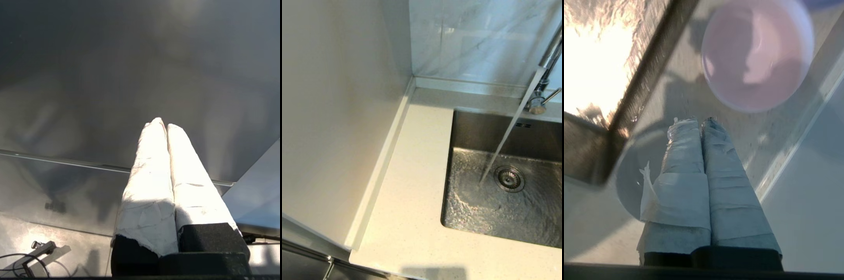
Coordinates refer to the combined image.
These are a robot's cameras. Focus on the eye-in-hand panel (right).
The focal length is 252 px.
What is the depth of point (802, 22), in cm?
26.7
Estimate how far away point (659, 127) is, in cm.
31.5
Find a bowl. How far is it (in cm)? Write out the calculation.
Pixel: (757, 52)
Endpoints: (701, 56), (813, 56)
Size in pixels = 813 - 701 = 112 px
Physical size ≈ 12.4 cm
Depth = focal length × physical size / size in pixels = 252 × 12.4 / 112 = 27.9 cm
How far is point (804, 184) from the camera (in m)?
0.29
